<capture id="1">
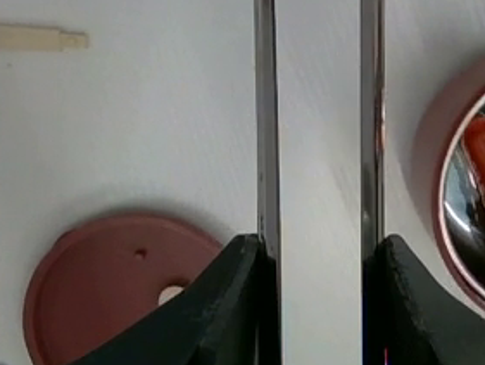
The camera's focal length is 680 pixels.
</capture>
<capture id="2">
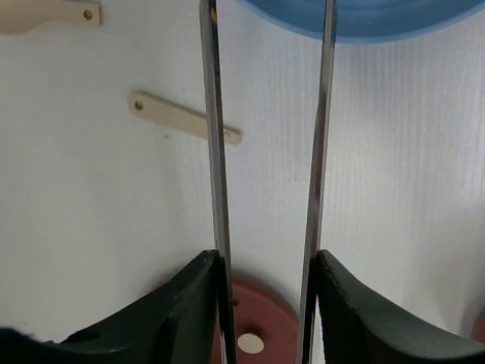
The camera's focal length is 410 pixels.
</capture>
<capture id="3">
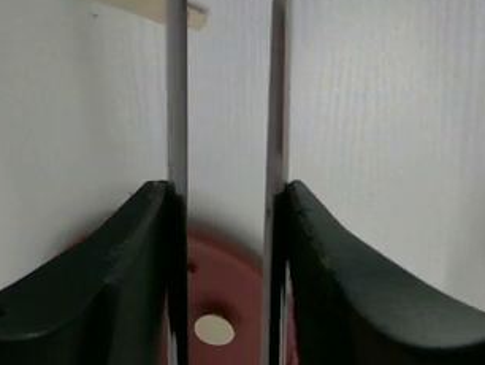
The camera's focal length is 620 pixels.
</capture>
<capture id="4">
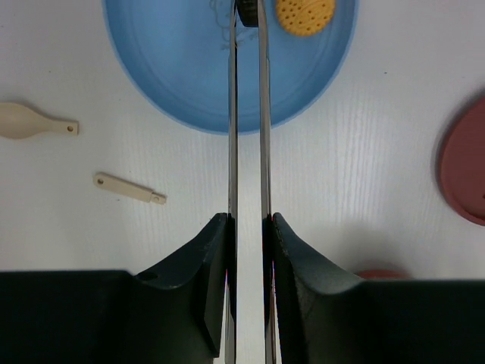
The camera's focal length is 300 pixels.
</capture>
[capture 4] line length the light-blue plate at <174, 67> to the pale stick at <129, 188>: 12.5 cm
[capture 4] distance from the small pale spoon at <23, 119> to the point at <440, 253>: 44.5 cm
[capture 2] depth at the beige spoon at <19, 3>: 24.1 cm
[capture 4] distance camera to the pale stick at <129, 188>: 29.6 cm
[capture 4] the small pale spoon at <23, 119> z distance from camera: 26.9 cm
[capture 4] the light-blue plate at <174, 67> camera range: 26.1 cm
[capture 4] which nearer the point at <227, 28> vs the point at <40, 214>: The point at <227, 28>
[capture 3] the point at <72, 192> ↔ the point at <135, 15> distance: 10.4 cm
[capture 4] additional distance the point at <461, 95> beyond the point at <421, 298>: 24.4 cm
